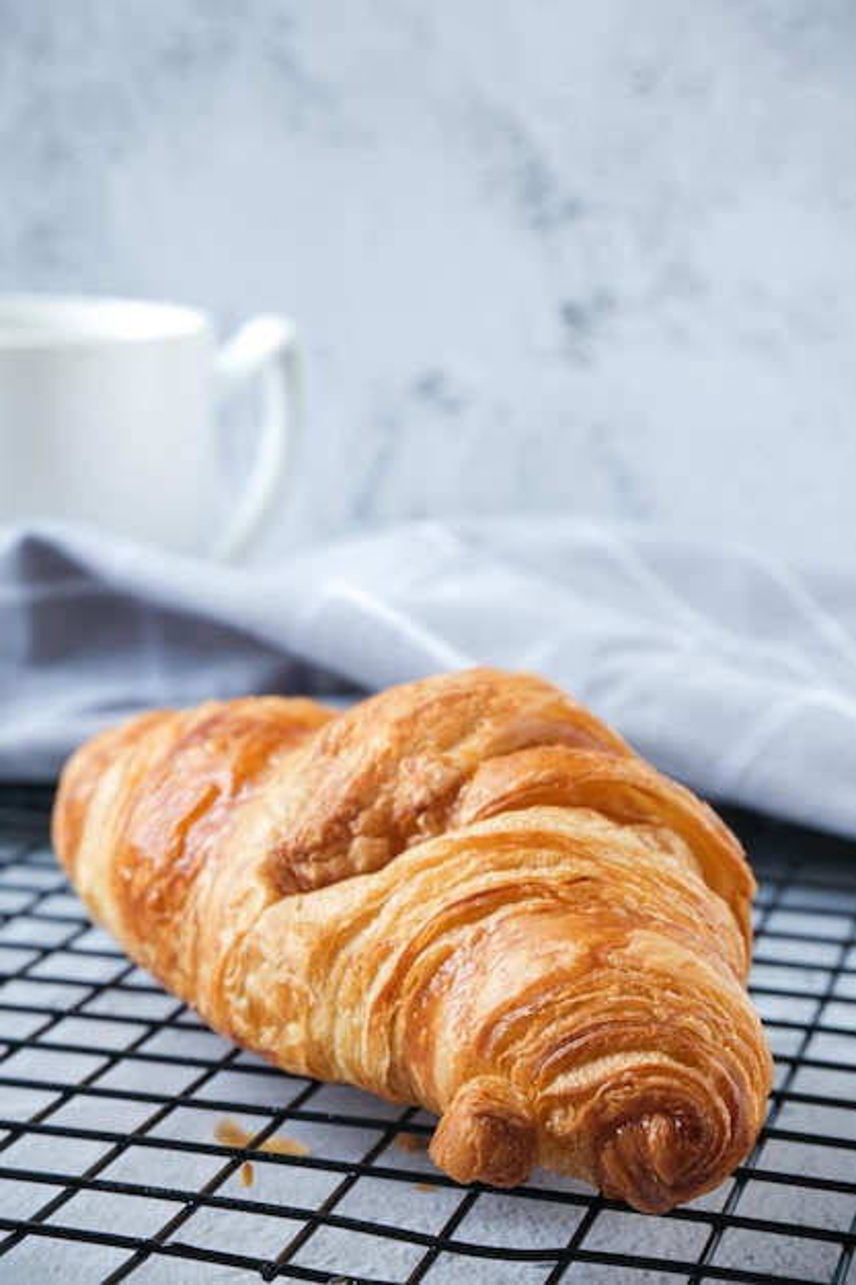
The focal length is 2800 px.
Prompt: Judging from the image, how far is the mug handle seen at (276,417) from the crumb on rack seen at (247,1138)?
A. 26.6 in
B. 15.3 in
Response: B. 15.3 in

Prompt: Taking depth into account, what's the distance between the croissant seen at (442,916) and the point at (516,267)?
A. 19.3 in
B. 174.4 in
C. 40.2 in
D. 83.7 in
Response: A. 19.3 in

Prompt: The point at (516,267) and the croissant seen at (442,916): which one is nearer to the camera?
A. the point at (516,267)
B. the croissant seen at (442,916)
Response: B. the croissant seen at (442,916)

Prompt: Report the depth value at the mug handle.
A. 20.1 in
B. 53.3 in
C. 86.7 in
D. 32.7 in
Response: D. 32.7 in

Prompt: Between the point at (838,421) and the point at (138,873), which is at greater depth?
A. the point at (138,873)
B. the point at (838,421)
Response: B. the point at (838,421)

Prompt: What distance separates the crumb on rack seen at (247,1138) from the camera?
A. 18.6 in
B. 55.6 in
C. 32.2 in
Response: A. 18.6 in

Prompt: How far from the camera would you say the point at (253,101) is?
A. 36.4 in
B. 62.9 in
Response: A. 36.4 in

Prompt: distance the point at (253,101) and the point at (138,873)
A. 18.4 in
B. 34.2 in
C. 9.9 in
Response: A. 18.4 in

